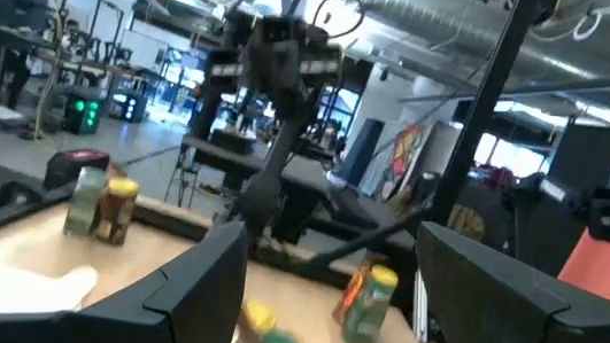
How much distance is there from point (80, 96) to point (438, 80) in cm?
447.1

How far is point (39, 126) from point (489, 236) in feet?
13.830

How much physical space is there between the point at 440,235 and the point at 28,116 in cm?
481.4

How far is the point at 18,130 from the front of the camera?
3.713 meters

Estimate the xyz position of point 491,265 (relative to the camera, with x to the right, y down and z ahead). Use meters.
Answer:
(0.038, 0.019, 0.076)

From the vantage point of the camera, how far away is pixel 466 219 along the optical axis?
196.3 centimetres

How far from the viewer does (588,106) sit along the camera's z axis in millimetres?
5016

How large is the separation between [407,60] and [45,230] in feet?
16.777

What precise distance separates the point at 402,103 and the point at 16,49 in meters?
4.479

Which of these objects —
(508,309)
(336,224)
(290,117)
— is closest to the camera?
(508,309)

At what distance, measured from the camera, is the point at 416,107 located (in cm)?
502.4

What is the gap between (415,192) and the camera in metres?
2.078

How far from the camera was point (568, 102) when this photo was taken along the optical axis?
5.066 m

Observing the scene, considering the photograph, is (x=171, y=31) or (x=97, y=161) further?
(x=171, y=31)

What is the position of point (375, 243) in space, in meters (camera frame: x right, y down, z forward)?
(0.150, 0.155, 0.800)

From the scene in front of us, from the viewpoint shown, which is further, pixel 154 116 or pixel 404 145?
pixel 154 116

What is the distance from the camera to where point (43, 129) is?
3.817 metres

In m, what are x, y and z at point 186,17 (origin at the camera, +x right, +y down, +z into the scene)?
(-1.636, -2.123, 5.118)

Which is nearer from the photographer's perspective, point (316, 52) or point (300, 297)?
point (316, 52)

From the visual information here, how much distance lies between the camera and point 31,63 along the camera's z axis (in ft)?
13.116

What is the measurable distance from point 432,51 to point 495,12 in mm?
923

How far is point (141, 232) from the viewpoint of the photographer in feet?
2.343

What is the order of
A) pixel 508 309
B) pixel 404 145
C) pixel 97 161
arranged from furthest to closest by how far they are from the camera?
pixel 404 145, pixel 97 161, pixel 508 309
